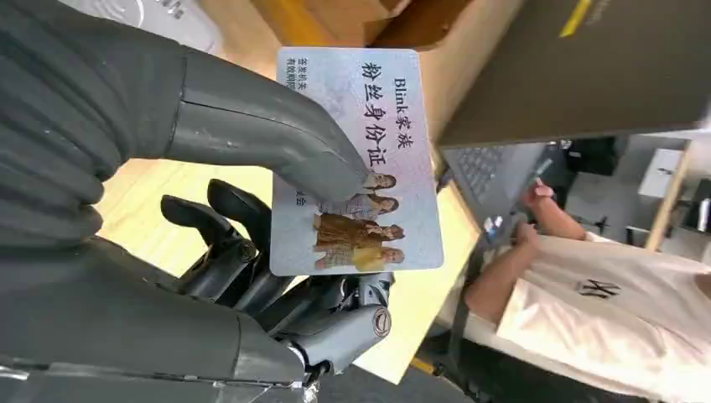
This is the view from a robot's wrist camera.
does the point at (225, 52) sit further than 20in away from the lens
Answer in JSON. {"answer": false}
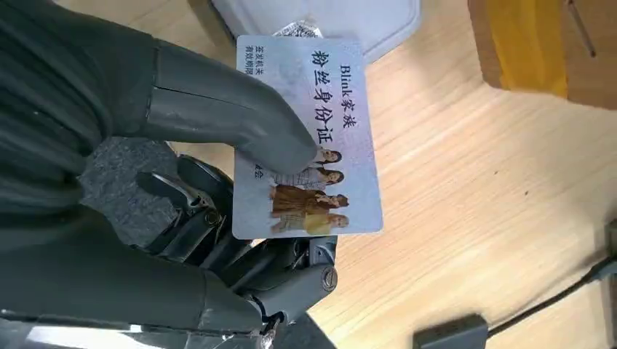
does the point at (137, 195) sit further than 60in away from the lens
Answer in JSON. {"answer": false}
